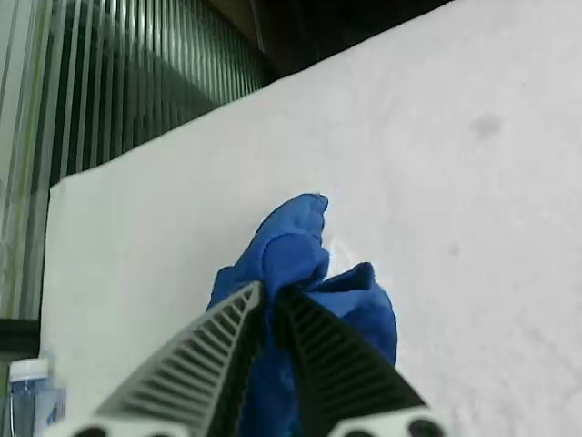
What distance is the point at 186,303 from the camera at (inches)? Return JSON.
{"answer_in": 14.9}
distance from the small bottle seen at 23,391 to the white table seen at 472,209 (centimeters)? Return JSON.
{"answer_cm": 42.6}
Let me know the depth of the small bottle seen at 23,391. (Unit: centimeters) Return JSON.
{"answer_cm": 38.4}
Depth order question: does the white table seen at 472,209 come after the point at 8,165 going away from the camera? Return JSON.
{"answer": false}
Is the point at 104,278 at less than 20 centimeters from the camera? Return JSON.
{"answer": false}
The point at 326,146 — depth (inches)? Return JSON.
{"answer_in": 14.1}
